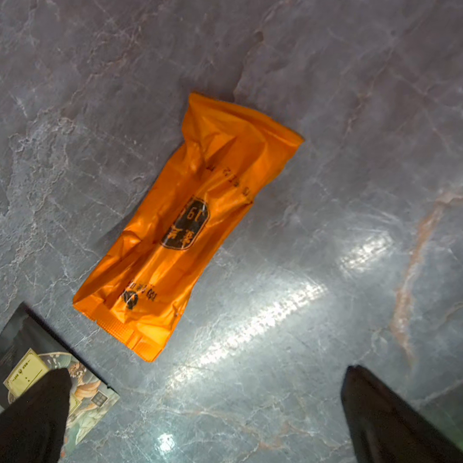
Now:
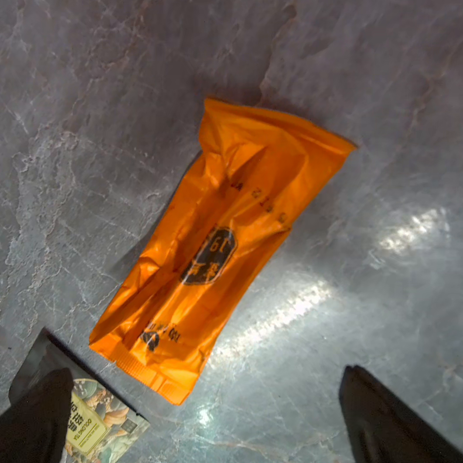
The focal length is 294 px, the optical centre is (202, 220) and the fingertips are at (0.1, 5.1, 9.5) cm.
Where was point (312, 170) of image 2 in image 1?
[270, 155]
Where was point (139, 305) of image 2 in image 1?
[120, 271]
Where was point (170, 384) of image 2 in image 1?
[144, 342]
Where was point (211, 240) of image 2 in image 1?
[188, 209]
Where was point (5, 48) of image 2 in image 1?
[14, 40]
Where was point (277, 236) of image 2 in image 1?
[241, 208]
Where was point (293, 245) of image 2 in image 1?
[255, 224]
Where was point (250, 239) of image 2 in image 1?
[220, 210]
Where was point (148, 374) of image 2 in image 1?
[125, 332]
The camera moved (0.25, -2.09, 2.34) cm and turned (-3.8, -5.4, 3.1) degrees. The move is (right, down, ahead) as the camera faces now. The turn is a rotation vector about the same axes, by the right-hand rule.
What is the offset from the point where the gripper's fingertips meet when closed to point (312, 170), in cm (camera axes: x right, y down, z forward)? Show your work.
Match in image 1: (270, 155)
Lens distortion: small
Without the rotation = (270, 155) rotated by (3.8, 5.4, -3.1) degrees = (297, 128)
Shift in y = 128 − 170 = -42 px
Pixels from centre = 128 − 220 = -92 px
Depth = (focal length × move down − pixels from centre × move ahead) ÷ shift = (294 × (-2.09) − (-92) × 2.34) ÷ (-42) = (-614.46 − (-215.28)) ÷ (-42) = -399.18 ÷ (-42) = 9.5 cm
Right of the camera = (x − centre x) × depth ÷ focal length = (312 − 202) × 9.5 ÷ 294 = 3.6 cm
Down from the camera = (y − centre y) × depth ÷ focal length = (170 − 220) × 9.5 ÷ 294 = -1.6 cm
Offset = (right, down, depth) − fingertips = (3.6, -1.6, 9.5) − (0.1, 5.1, 9.5) = (3.5, -6.7, 0.0) cm
Would closing now pinch that exact spot? no
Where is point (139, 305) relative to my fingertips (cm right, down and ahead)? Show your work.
Match in image 1: (120, 271)
Lens distortion: small
Without the rotation = (120, 271) rotated by (3.8, 5.4, -3.1) degrees = (152, 254)
Shift in y = 254 − 305 = -51 px
Pixels from centre = 254 − 220 = 34 px
Depth = (focal length × move down − pixels from centre × move ahead) ÷ shift = (294 × (-2.09) − 34 × 2.34) ÷ (-51) = (-614.46 − 79.56) ÷ (-51) = -694.02 ÷ (-51) = 13.6 cm
Right of the camera ≈ -2.9 cm
Down from the camera ≈ 3.7 cm
Offset = (right, down, depth) − fingertips = (-2.9, 3.7, 13.6) − (0.1, 5.1, 9.5) = (-3.0, -1.4, 4.1) cm
Would closing now pinch that exact spot? no
